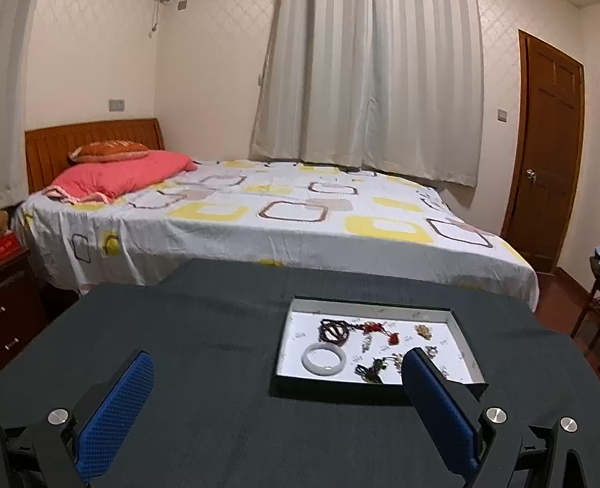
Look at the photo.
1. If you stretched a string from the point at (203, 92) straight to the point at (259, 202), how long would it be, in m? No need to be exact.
Somewhere around 1.54m.
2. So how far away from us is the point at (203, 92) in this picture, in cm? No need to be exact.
I'd estimate 207cm.
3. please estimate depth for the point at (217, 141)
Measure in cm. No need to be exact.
About 220cm.
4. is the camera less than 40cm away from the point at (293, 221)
no
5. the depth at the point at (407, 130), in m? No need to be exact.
1.91m from the camera.
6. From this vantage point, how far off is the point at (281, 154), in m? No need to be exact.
I'd estimate 2.12m.
